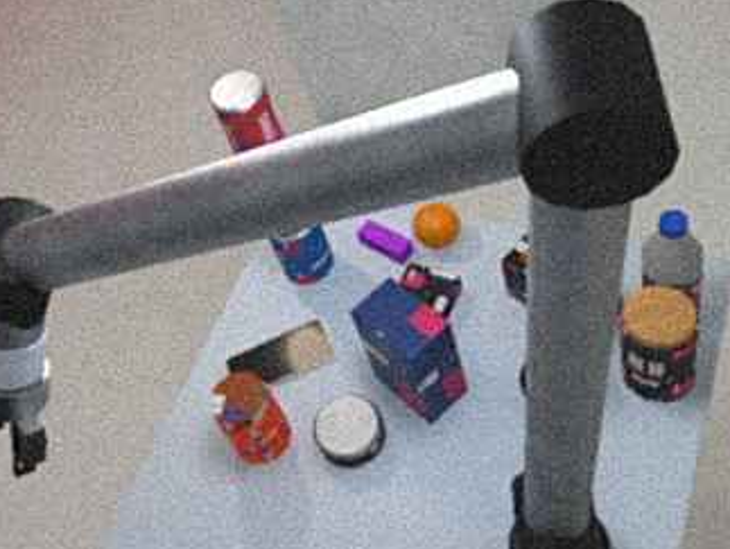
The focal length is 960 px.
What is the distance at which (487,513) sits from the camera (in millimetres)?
1128

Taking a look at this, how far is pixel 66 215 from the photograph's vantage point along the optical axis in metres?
0.732

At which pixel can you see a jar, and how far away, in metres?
(658, 344), 1.061 metres

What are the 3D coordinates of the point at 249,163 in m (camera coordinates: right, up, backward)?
(-0.077, 0.074, -0.630)

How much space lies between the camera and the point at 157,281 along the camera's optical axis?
2.387 m

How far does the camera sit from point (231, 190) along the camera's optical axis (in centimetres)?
63.2

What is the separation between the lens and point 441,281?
1284mm

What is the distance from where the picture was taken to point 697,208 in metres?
2.187

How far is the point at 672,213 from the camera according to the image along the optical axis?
107.6 centimetres

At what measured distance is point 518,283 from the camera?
123.9 cm

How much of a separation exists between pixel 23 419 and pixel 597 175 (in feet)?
1.894

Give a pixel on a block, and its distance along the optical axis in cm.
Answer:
[385, 242], 134.6 cm

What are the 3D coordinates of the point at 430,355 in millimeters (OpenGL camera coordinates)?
(71, -89, -1107)
